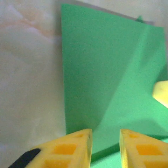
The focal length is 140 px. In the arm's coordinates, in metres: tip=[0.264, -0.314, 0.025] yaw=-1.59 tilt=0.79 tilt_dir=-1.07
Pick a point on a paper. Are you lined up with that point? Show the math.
Paper: pixel (111, 77)
Where the gripper would land if lowered straight down: (102, 125)
Error right in the image ≈ 0.009 m
Error up in the image ≈ 0.033 m
Image right, in the arm's axes = (cos(yaw), sin(yaw)) = (cos(-1.59), sin(-1.59)) = (-0.019, -1.000)
Image up, in the arm's axes = (-sin(yaw), cos(yaw)) = (1.000, -0.019)
Move = error right × image right + error up × image up = 0.009 × (-0.019, -1.000) + 0.033 × (1.000, -0.019) = (0.033, -0.010) m
Goal = tip + move = (0.264, -0.314) + (0.033, -0.010) = (0.297, -0.324) m
Length of the move = √(0.033² + (-0.010)²) = 0.034 m
Lined up (within 0.02 m)? 0.034 ≥ 0.02, so no
